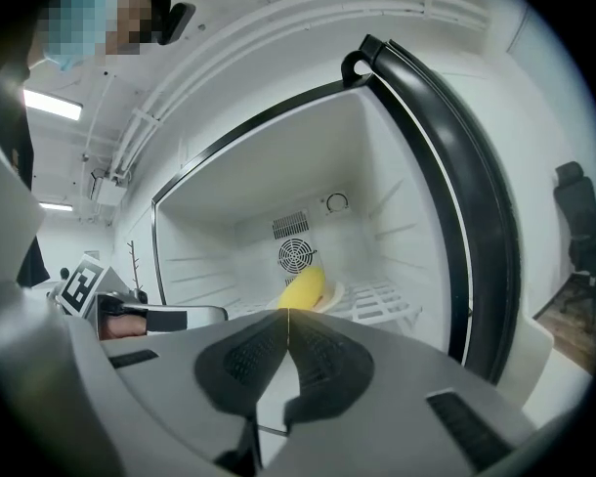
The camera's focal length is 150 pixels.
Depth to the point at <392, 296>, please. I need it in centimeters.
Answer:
The depth is 17.7 cm.
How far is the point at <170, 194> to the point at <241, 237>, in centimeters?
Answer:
I get 21.6 cm.
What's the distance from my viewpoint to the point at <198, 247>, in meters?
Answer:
Depth: 0.286 m.
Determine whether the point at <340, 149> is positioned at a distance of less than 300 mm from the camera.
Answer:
yes
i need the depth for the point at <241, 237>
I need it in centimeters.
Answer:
Looks like 38.9 cm.
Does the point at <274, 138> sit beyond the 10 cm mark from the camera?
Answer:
yes
